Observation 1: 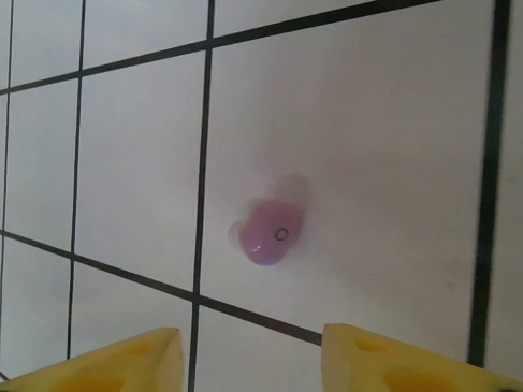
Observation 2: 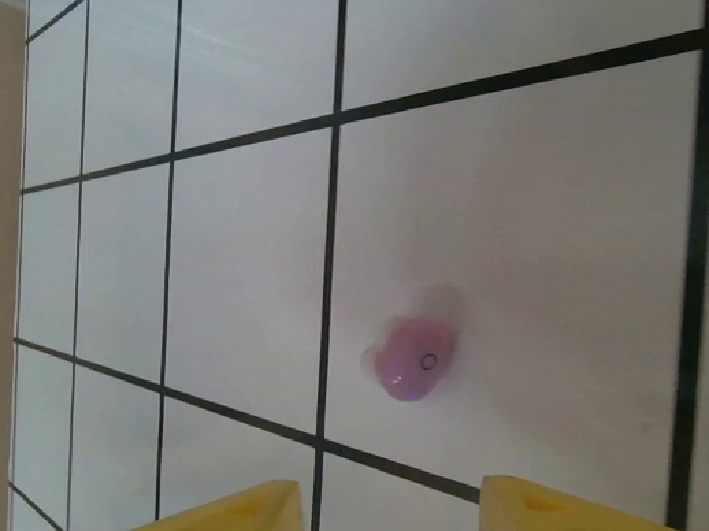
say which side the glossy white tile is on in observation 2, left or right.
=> left
